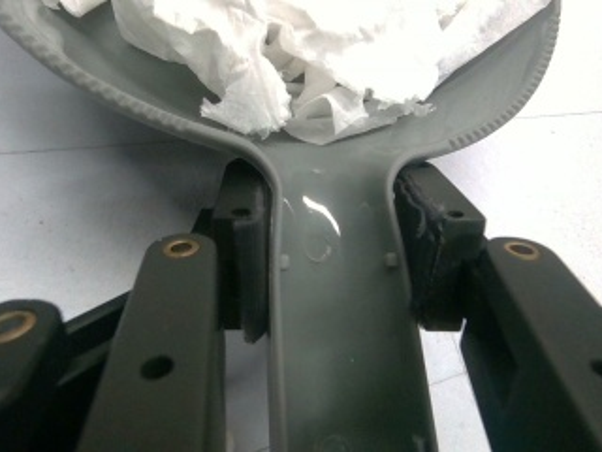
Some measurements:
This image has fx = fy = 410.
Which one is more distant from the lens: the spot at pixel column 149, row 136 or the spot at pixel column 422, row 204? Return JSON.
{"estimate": "spot at pixel column 149, row 136"}

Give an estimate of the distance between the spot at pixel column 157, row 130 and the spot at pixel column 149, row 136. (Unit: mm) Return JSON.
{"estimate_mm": 3}

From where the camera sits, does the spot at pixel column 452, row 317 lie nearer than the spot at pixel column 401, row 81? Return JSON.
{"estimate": true}

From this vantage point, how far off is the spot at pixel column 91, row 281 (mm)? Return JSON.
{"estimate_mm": 107}

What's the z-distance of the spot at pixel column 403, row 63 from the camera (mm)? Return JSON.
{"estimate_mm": 110}

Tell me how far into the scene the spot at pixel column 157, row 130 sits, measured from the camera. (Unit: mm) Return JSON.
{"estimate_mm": 128}

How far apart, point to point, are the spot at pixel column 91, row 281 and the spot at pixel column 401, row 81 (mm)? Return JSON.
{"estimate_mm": 98}

